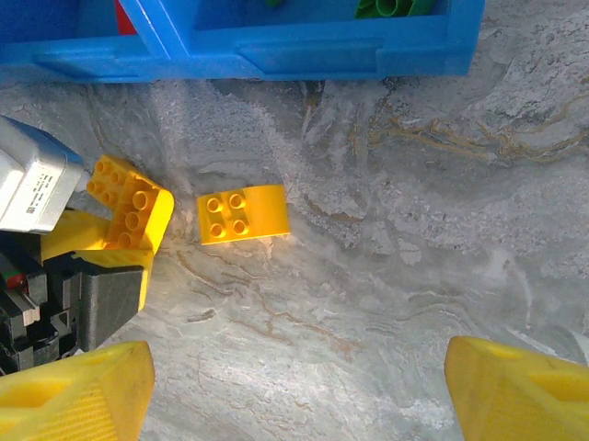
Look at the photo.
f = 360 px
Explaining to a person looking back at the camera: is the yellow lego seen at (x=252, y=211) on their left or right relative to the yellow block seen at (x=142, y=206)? Left
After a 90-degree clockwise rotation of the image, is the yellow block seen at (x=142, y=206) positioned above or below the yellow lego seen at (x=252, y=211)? Above
